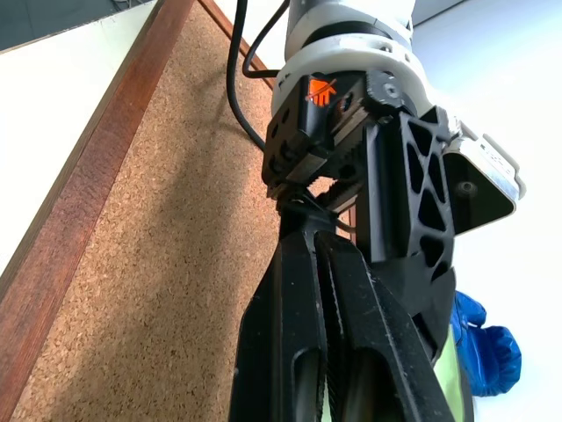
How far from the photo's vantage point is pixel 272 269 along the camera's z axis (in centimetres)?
7.7

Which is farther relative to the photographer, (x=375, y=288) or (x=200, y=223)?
(x=200, y=223)

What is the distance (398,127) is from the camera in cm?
10.5

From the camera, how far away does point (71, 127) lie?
162 mm

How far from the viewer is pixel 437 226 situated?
0.10 metres

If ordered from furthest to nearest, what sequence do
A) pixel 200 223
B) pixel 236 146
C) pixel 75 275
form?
pixel 236 146 > pixel 200 223 > pixel 75 275

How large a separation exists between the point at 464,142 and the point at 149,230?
5.73 inches

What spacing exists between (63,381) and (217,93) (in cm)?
19.6

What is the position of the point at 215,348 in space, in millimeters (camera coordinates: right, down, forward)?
(-32, 72, 178)

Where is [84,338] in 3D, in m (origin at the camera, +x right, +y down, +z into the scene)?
(-0.072, 0.048, 0.128)

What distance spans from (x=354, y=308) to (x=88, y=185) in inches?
5.08

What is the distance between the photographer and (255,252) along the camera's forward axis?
0.23 metres

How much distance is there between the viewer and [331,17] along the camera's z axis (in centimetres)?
14.8

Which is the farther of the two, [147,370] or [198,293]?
[198,293]

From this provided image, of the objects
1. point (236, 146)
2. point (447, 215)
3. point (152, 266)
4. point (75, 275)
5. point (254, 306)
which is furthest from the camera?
point (236, 146)

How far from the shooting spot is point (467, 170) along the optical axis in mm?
140

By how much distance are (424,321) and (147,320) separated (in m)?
0.12

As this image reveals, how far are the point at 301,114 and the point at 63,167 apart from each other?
11.1 cm

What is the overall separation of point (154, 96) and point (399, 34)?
0.435ft

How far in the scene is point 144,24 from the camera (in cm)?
22.8

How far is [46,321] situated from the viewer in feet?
0.39

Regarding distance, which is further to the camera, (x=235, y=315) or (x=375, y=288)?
(x=235, y=315)

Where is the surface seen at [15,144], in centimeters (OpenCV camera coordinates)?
(-10.8, -2.7, 14.0)
